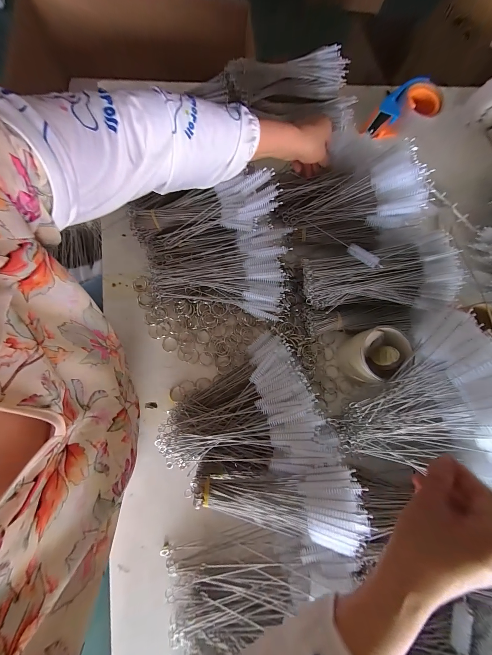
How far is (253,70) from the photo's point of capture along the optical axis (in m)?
0.44

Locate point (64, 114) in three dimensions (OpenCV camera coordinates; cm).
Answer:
(-14.5, -17.1, 19.7)

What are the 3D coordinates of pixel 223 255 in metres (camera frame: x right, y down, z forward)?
(-0.037, -0.119, 0.401)

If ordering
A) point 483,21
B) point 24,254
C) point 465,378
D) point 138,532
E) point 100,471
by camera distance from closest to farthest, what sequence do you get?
1. point 24,254
2. point 100,471
3. point 465,378
4. point 138,532
5. point 483,21

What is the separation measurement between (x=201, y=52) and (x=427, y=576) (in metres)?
1.37

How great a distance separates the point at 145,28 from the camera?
29.84 inches

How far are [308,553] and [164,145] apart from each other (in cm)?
51.6

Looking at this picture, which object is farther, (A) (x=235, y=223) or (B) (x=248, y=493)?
(A) (x=235, y=223)

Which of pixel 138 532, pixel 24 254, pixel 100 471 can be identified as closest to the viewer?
pixel 24 254

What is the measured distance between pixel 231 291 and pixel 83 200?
0.733 ft

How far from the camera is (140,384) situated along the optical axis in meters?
0.38

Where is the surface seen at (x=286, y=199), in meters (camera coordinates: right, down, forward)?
(0.073, -0.230, 0.440)

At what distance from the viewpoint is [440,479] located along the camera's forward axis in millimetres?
229

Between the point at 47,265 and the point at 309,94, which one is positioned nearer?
the point at 47,265

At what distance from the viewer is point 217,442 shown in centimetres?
32.9

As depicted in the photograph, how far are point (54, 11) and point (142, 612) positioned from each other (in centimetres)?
136.0

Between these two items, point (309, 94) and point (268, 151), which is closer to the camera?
point (268, 151)

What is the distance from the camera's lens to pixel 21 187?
0.18 metres

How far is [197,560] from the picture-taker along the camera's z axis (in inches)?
13.40

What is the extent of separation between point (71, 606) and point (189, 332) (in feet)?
0.99

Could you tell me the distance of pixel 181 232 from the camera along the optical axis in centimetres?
40.5

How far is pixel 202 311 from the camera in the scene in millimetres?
406

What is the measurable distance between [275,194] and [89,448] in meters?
0.39
